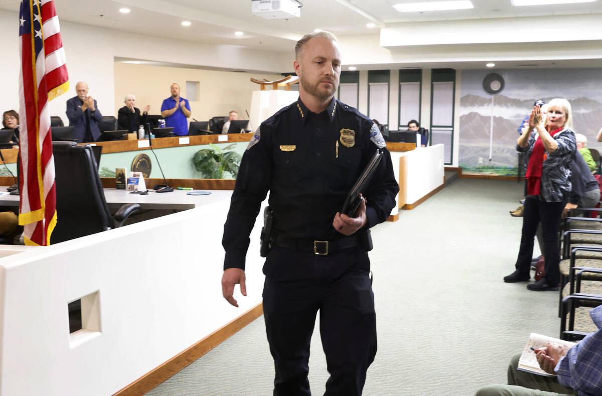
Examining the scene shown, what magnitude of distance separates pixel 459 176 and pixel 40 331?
1234 cm

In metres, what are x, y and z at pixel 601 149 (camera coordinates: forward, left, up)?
(12.13, -6.37, 1.03)

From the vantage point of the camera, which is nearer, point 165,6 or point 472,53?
point 165,6

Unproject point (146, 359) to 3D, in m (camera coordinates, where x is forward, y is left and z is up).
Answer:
(2.71, 0.73, -0.76)

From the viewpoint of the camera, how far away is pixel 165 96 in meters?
13.6

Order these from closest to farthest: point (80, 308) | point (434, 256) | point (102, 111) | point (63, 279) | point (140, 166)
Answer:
point (63, 279) → point (80, 308) → point (434, 256) → point (140, 166) → point (102, 111)

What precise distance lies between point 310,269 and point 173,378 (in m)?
1.37

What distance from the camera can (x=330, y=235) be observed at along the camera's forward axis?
1.92 m

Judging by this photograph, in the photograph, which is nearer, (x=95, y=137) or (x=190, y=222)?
(x=190, y=222)

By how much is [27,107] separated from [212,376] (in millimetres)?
1570

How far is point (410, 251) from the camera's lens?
18.8ft

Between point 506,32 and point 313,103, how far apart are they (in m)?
9.21

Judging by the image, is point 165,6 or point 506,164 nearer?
point 165,6

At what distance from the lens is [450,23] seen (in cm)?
1038

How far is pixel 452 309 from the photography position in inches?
158

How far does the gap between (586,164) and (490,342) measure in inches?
79.2

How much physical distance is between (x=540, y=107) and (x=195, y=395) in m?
2.96

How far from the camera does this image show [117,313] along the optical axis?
2498 millimetres

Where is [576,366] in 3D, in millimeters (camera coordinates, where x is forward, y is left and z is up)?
(1543, -744, -455)

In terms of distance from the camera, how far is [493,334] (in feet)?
11.6

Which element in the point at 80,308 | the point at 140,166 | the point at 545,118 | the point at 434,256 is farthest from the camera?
the point at 140,166

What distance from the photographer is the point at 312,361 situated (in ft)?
10.2

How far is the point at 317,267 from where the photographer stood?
6.22ft
